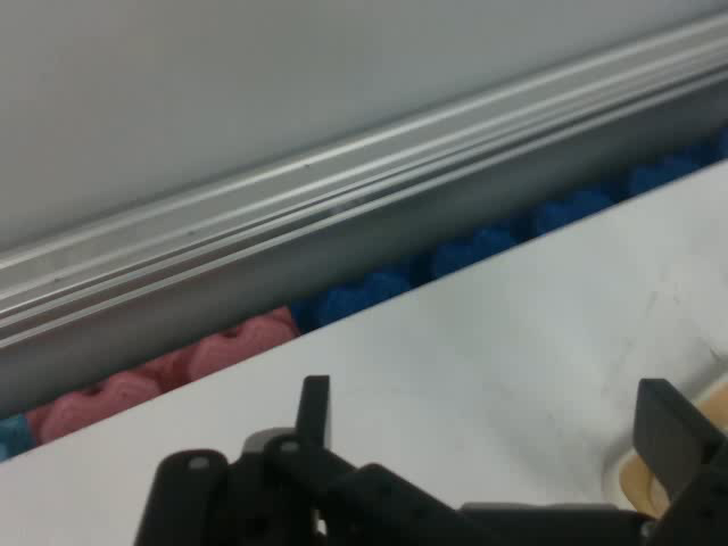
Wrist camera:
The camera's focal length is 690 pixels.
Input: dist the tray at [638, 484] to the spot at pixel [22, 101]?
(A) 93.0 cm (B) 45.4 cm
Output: B
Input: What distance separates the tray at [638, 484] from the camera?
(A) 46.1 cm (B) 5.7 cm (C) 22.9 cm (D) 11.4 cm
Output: A
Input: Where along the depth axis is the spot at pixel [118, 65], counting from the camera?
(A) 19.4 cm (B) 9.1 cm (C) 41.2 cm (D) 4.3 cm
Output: C
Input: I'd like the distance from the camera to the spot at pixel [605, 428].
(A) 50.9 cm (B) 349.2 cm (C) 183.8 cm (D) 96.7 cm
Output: A
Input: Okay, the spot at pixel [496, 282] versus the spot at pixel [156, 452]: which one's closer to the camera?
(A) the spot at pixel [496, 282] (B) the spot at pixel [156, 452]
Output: B
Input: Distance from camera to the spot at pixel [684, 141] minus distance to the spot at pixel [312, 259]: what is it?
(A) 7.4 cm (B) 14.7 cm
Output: B
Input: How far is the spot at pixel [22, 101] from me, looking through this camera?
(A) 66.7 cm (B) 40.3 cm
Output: B
